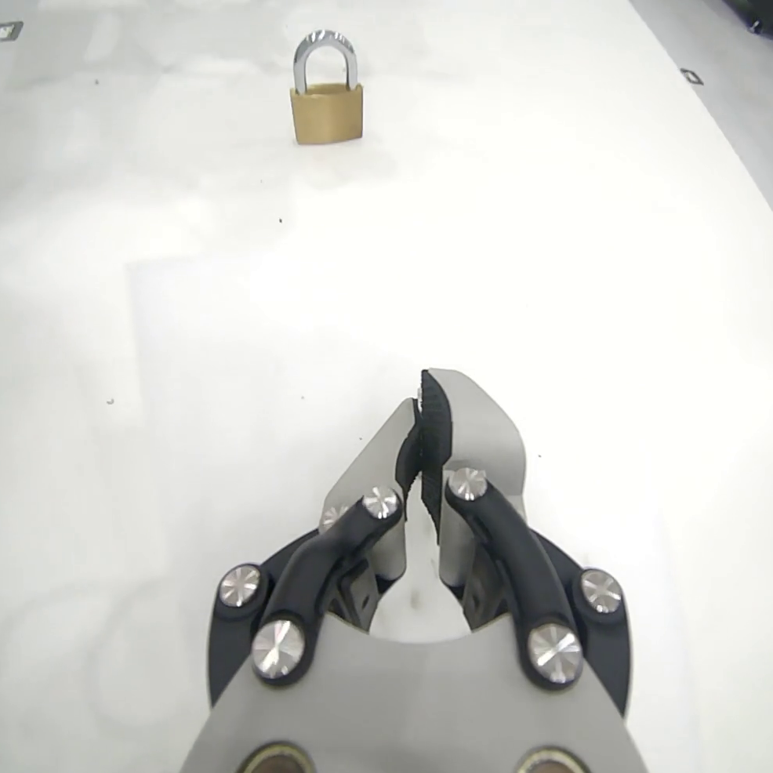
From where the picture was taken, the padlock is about 23.2 centimeters away.
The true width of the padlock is 4.3 centimeters.
